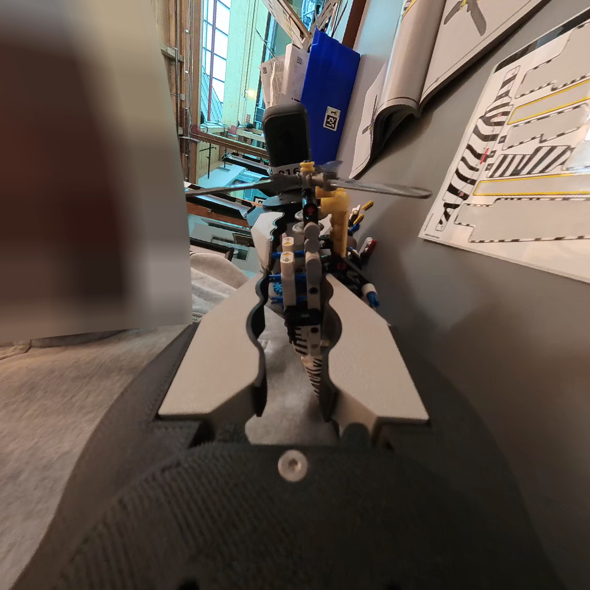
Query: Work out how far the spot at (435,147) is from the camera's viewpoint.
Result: About 7.5 in
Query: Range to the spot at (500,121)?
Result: About 5.4 in
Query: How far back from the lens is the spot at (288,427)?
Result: About 8.9 in
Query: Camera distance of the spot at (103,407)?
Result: About 7.3 in
